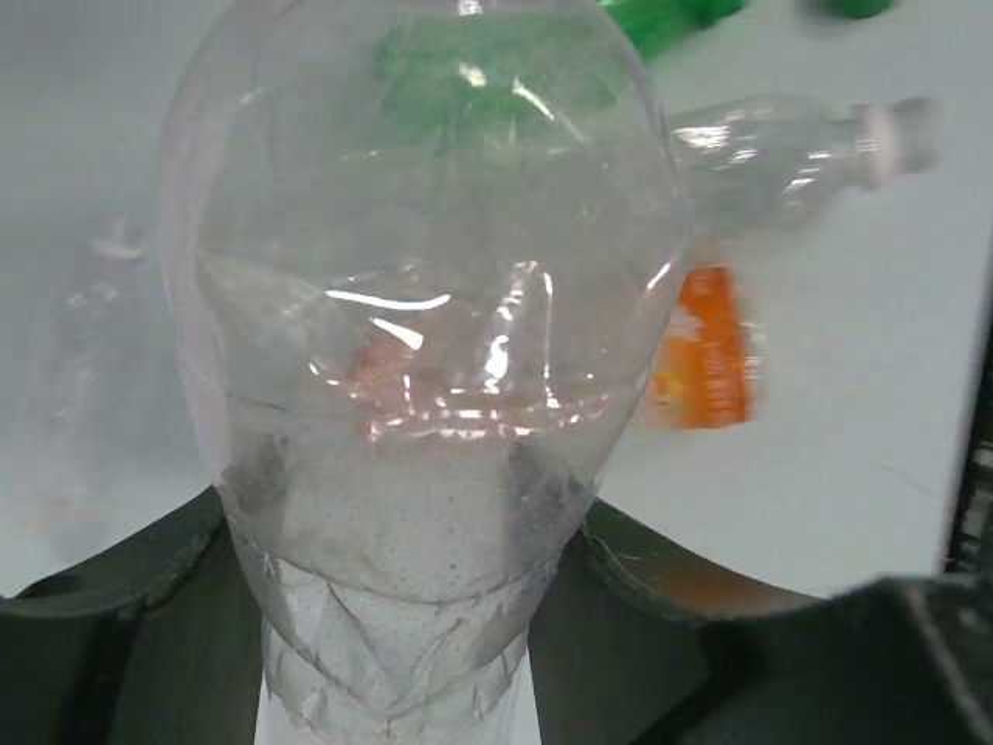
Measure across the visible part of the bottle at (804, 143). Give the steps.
True span ≈ 4.6 cm
Edge pixels: (797, 97), (816, 214)
Span in the image = √((816 - 797)² + (214 - 97)²) = 119 px
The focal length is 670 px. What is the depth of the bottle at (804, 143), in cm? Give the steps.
Depth = focal length · true span / span in the image = 670 · 4.6 / 119 = 25.9 cm
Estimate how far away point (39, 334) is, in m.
0.41
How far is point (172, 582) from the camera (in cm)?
7.3
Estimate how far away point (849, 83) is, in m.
0.27
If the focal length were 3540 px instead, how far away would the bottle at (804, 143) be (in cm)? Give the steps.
Depth = focal length · true span / span in the image = 3540 · 4.6 / 119 = 136.8 cm
